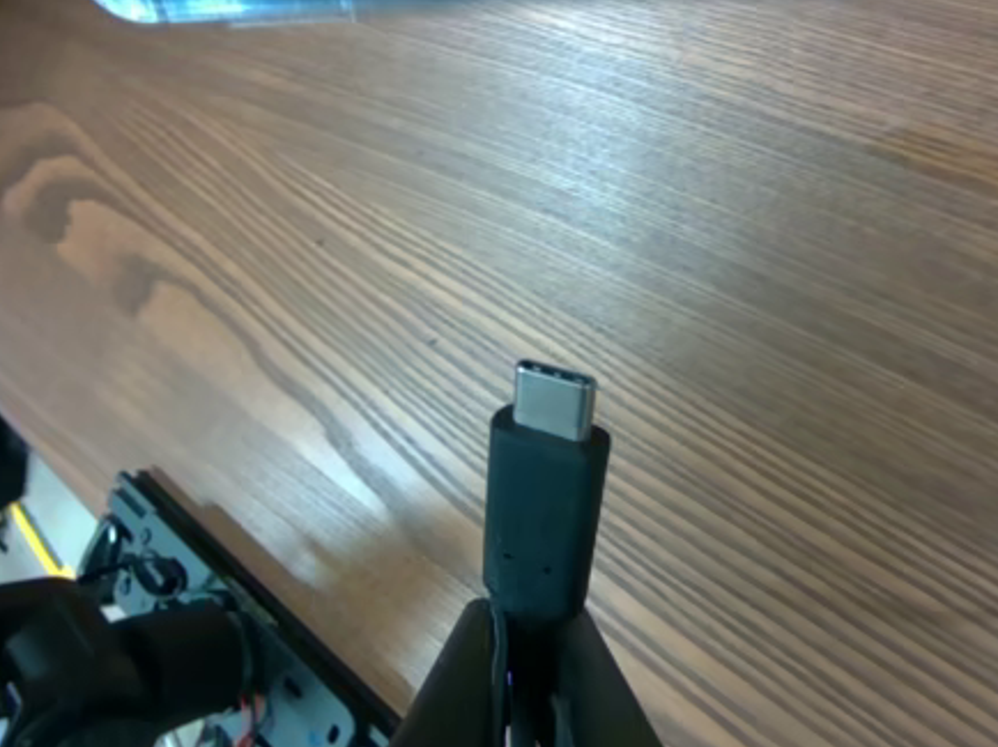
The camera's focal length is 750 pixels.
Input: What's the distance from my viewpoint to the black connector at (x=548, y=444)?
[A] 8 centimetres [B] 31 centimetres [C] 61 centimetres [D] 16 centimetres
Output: [A]
